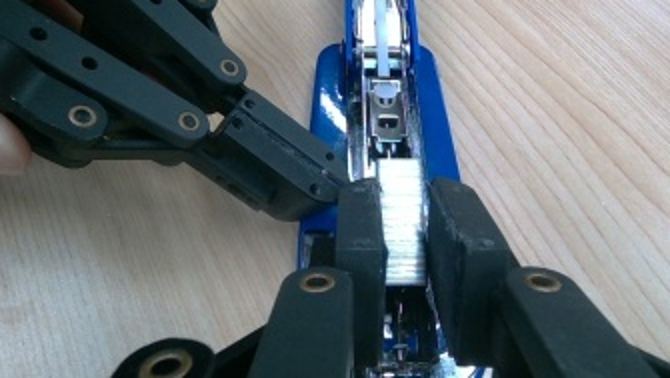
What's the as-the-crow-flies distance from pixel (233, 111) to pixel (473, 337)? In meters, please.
0.082 meters

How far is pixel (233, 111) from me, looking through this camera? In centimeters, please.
11.8 centimeters

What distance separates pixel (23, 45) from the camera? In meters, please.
0.093 meters

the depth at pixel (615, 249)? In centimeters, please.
14.8 centimeters

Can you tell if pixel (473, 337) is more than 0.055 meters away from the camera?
yes

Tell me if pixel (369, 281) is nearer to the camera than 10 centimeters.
yes

